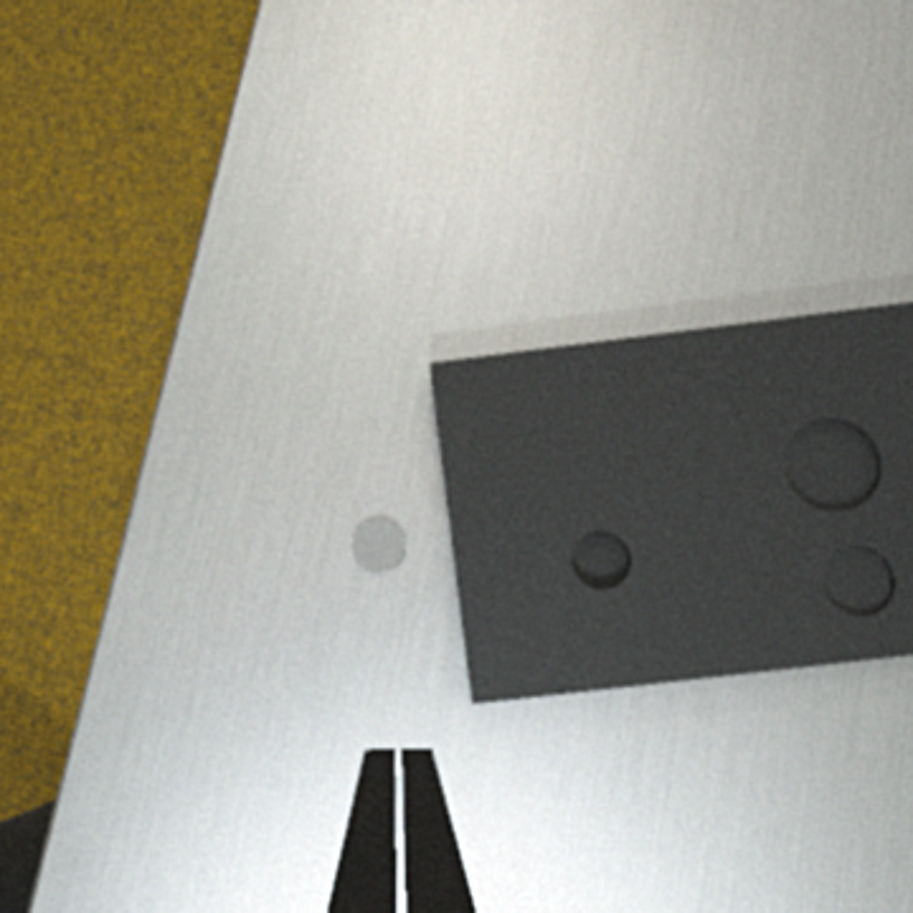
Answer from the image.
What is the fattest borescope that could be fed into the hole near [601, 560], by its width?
2 centimetres

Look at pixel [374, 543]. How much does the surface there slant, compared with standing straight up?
90°

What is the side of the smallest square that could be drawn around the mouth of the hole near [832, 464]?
3 centimetres

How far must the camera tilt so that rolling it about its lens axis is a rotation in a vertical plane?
80°

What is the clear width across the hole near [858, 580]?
2 centimetres

